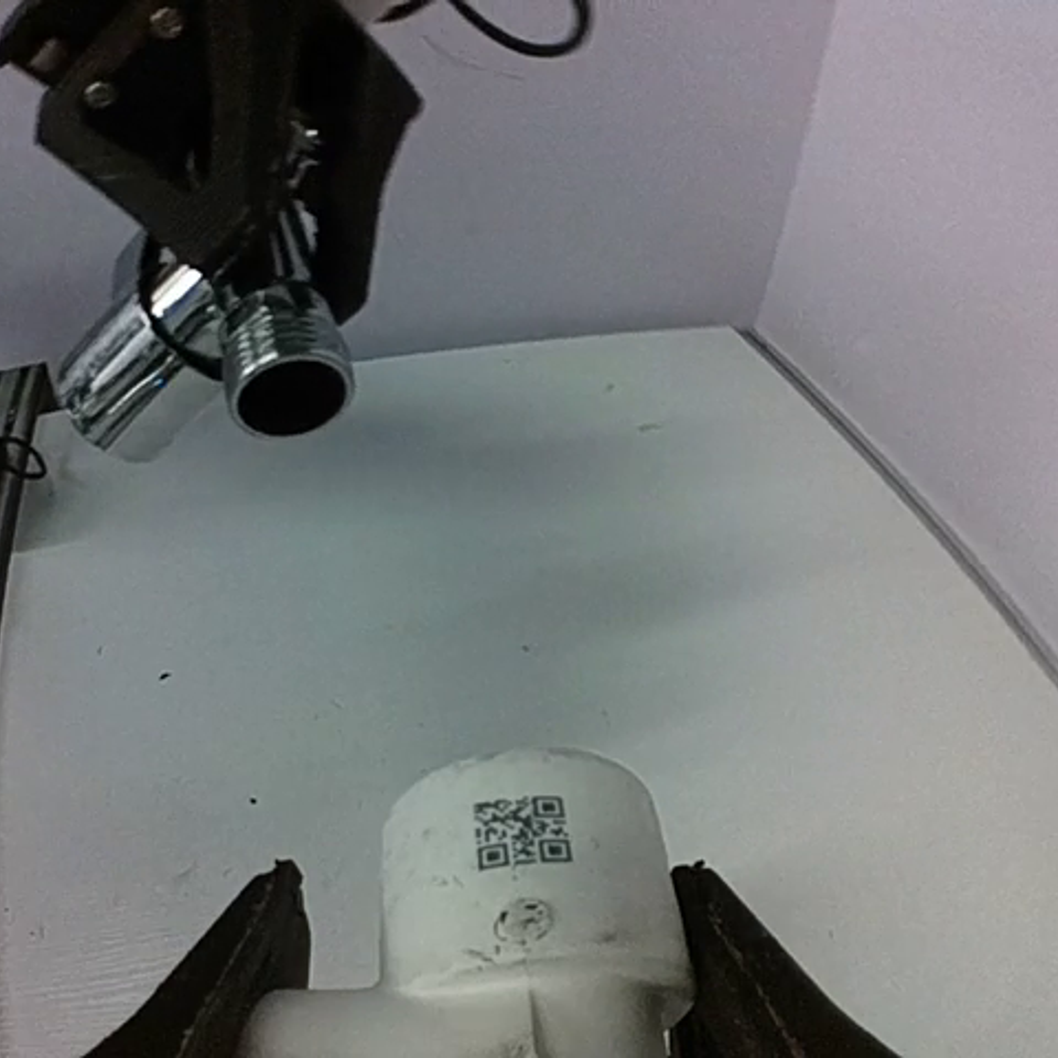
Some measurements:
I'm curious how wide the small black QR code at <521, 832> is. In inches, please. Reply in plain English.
The width across the small black QR code at <521, 832> works out to 0.4 in.
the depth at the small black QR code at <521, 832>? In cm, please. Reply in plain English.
The camera is separated from the small black QR code at <521, 832> by 8.1 cm.
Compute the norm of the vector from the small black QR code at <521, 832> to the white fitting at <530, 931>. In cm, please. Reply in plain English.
The estimated distance from the white fitting at <530, 931> to the small black QR code at <521, 832> is 1.3 cm.
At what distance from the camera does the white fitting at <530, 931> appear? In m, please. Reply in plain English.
From where the picture was taken, the white fitting at <530, 931> is about 0.070 m away.
